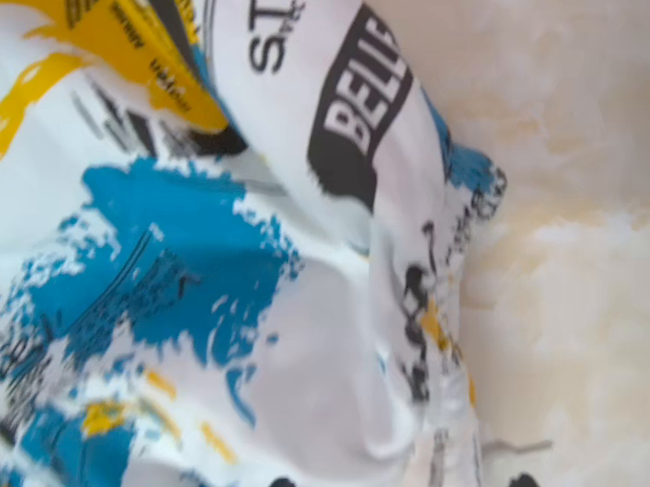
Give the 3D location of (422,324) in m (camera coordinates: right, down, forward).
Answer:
(0.025, 0.019, 0.120)

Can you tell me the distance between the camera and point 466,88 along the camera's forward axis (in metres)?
0.149

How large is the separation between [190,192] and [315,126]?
0.046 metres

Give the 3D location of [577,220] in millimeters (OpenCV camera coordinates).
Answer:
(85, -7, 150)

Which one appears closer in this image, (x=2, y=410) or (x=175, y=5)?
(x=175, y=5)

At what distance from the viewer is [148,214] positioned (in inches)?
5.81

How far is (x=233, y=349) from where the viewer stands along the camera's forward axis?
136mm

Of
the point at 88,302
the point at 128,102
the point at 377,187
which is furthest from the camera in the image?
the point at 88,302

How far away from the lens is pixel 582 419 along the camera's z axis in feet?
0.531

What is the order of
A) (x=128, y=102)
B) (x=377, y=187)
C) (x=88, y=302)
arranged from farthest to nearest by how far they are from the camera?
(x=88, y=302) > (x=128, y=102) > (x=377, y=187)

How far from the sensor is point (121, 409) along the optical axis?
14.5 cm

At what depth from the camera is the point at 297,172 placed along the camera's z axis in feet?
0.386

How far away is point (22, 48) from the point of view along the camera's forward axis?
0.436 feet

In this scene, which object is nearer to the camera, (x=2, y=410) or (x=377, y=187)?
(x=377, y=187)

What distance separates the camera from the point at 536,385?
0.162m

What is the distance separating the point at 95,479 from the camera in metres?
0.156

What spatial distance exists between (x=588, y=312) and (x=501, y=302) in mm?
30

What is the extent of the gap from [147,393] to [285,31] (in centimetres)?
9.5

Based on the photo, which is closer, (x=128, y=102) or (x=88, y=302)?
(x=128, y=102)

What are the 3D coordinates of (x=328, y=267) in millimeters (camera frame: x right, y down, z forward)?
(2, 6, 140)

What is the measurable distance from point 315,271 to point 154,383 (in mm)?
50

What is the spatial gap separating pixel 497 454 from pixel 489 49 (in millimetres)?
132
